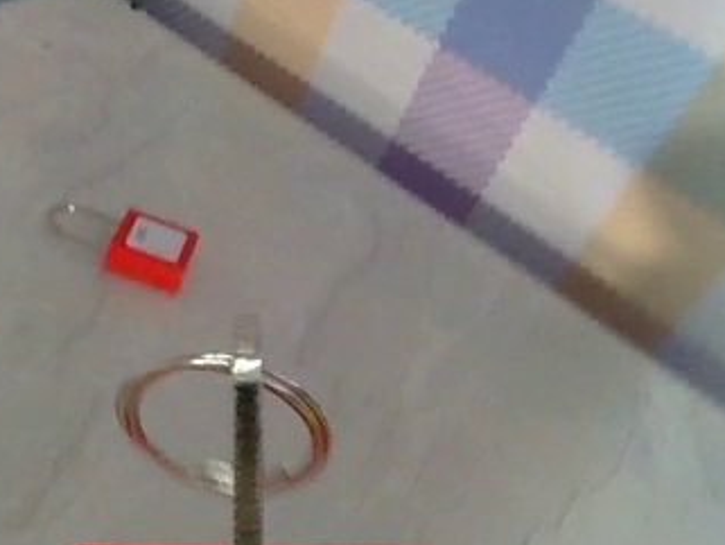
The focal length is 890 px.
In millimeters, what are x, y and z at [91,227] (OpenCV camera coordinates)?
(-163, -27, 520)

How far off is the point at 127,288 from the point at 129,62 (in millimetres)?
246

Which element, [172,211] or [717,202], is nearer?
[172,211]

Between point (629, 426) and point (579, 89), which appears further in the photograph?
point (579, 89)

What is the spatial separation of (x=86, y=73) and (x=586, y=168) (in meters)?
0.373

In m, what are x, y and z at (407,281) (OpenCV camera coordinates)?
(0.028, 0.007, 0.598)

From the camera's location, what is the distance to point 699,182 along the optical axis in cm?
65.3

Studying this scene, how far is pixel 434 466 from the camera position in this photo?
484mm

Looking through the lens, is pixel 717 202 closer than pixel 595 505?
No

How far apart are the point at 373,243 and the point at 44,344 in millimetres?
249

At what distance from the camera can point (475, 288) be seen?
0.619 metres

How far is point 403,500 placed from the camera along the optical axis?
45.8cm

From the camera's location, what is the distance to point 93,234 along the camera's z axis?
51.6cm

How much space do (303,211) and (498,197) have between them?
18.9cm

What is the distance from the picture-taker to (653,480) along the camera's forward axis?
54.3cm

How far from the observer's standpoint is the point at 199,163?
0.608 meters

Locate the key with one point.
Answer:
(247, 512)

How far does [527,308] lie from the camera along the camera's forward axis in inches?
24.57
